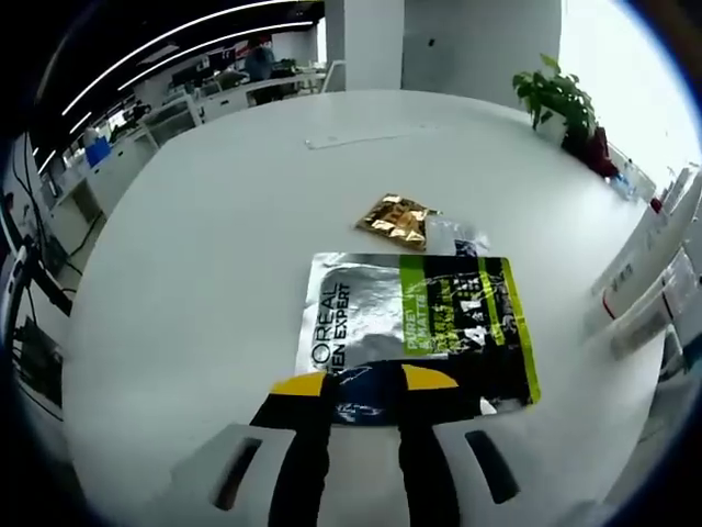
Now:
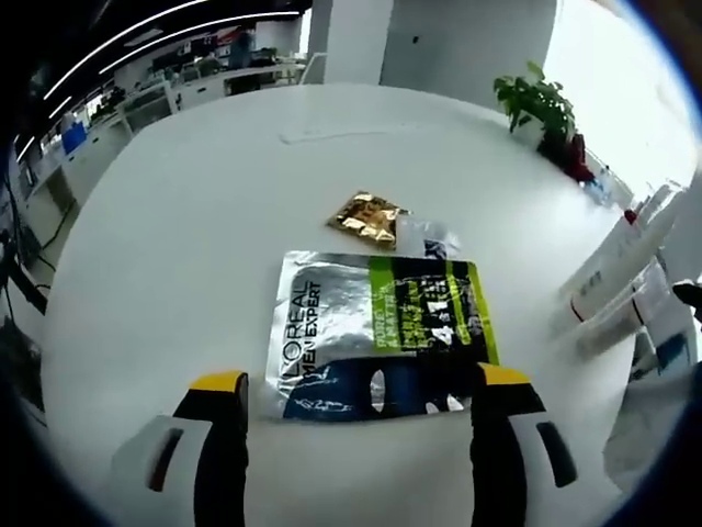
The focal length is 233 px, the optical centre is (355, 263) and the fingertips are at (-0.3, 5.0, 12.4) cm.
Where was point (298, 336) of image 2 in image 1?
[328, 338]
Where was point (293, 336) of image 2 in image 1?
[322, 338]
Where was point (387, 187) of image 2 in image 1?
[414, 188]
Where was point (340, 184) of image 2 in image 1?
[367, 187]
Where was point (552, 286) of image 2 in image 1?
[583, 282]
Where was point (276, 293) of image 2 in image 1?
[305, 296]
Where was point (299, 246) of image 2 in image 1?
[328, 248]
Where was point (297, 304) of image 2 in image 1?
[327, 306]
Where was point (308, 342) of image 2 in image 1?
[337, 344]
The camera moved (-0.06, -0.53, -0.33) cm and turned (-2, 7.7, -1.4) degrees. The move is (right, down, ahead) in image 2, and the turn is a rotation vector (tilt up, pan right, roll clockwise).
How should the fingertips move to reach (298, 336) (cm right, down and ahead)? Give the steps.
Same point in image 1: (328, 338)
Lens distortion: small
Without the rotation = (328, 338) rotated by (2, -7.7, 1.4) degrees = (294, 330)
Parallax in y = 330 - 336 = -6 px, too small to triangulate
Estimated depth ≈ 13.9 cm
Right of the camera ≈ -3.6 cm
Down from the camera ≈ 4.6 cm
Offset = (right, down, depth) - fingertips = (-3.6, 4.6, 13.9) - (-0.3, 5.0, 12.4) = (-3.3, -0.4, 1.5) cm
Between the fingers? maybe
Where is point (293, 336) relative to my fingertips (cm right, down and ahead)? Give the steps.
Same point in image 1: (322, 338)
Lens distortion: small
Without the rotation = (322, 338) rotated by (2, -7.7, 1.4) degrees = (288, 330)
Parallax in y = 330 - 336 = -6 px, too small to triangulate
Estimated depth ≈ 13.9 cm
Right of the camera ≈ -4.0 cm
Down from the camera ≈ 4.6 cm
Offset = (right, down, depth) - fingertips = (-4.0, 4.6, 13.9) - (-0.3, 5.0, 12.4) = (-3.7, -0.4, 1.5) cm
Between the fingers? maybe
